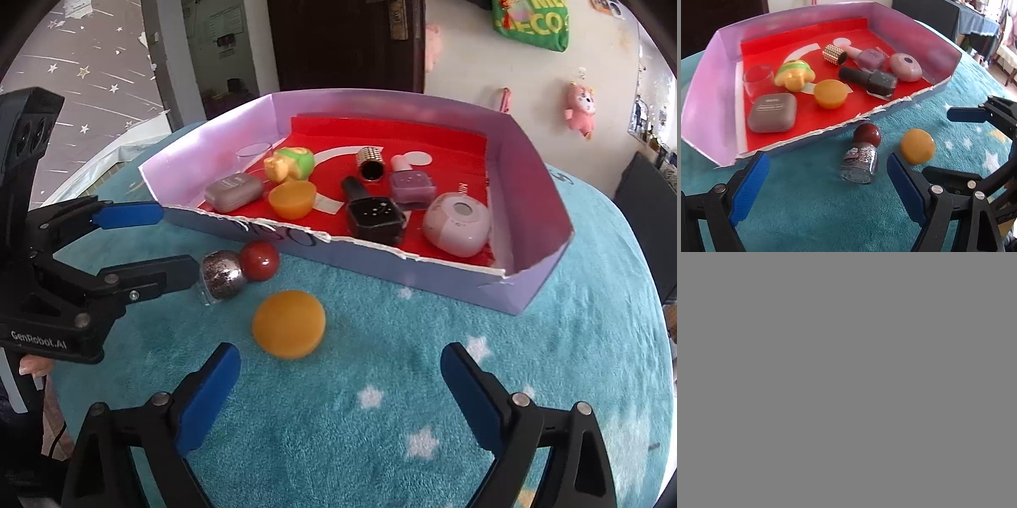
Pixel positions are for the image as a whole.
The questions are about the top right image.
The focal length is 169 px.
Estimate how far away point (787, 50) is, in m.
0.271
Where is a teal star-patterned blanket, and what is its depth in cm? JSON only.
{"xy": [815, 220], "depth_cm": 11.3}
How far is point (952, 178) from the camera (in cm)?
9.2
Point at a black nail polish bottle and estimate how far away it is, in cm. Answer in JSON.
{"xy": [869, 79], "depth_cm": 19.2}
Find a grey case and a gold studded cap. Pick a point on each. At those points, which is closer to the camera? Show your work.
Grey case: pixel (772, 113), depth ≈ 15.5 cm
Gold studded cap: pixel (834, 55), depth ≈ 22.9 cm
Comparison: 15.5 < 22.9
Closer to the camera: grey case
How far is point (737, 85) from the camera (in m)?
0.219
